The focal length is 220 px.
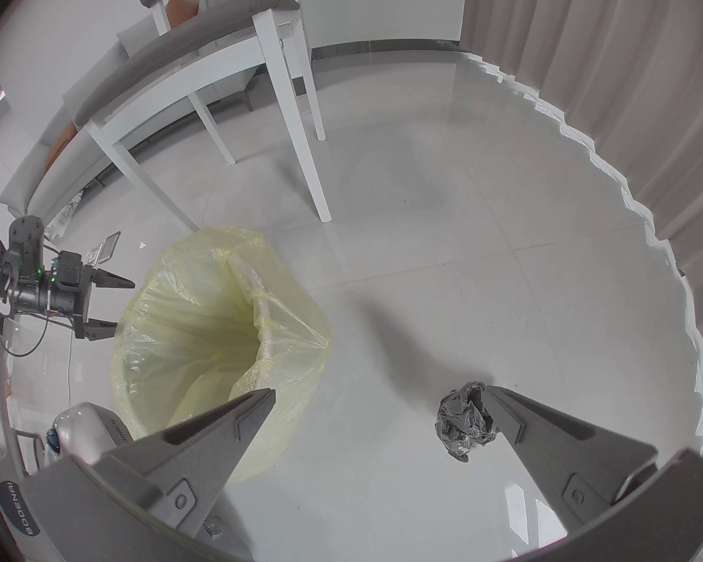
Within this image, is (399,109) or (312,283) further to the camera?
(399,109)

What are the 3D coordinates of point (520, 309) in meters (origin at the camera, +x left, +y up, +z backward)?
(-0.304, -0.053, -0.333)

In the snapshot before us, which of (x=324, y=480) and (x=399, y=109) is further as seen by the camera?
(x=399, y=109)

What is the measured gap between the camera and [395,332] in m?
0.370

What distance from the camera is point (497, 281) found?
36.1cm

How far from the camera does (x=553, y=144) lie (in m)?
0.465

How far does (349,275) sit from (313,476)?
0.372m

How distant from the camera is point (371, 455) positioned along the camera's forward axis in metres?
0.307

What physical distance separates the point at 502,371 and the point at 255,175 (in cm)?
77.2

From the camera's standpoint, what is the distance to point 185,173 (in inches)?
28.96

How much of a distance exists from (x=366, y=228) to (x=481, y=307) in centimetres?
27.3

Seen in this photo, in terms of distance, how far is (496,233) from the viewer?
1.296 ft

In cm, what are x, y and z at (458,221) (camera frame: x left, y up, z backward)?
(-22.0, 12.5, -42.2)

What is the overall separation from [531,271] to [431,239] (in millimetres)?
212

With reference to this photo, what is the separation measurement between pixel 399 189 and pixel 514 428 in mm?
501

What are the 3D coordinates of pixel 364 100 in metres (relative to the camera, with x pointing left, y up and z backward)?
(-0.033, 0.660, -0.679)

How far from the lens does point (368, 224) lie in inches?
18.05

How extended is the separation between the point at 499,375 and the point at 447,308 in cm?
14.8

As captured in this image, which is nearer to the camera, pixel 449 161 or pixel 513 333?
pixel 513 333

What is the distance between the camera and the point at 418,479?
0.907ft

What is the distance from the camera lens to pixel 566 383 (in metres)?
0.265
